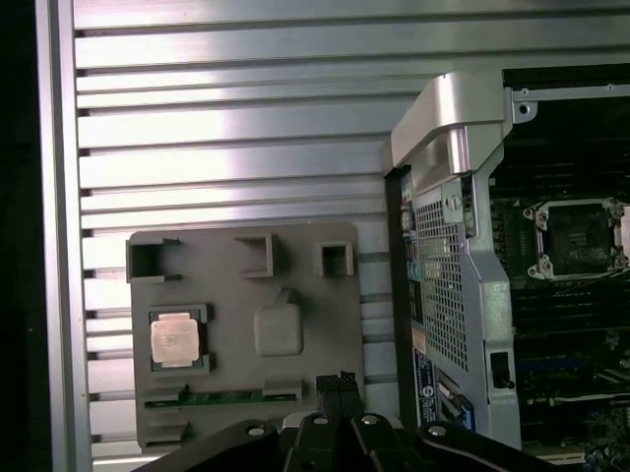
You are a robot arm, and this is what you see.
Camera-to-black motherboard socket @ x=577, y=239 range? (in centimetres)
=> 36.6
Could you work out the distance between the black motherboard socket @ x=577, y=239 and point x=77, y=423? (in centimetres)
=> 51.0
Calculate the distance from point x=552, y=29 to point x=523, y=208. (in centimetres)
=> 19.4
How far away does point x=111, y=22 sit from the point where this was shot? (in centimetres)
=> 38.7
Find the distance between point x=370, y=221 and point x=556, y=262. (in centimetres)
=> 17.8
Which one is farther, camera-wise: point x=525, y=100 or point x=552, y=29?
=> point x=552, y=29
what is distance of point x=556, y=262 to the camera
(in centimetres)
=> 36.4
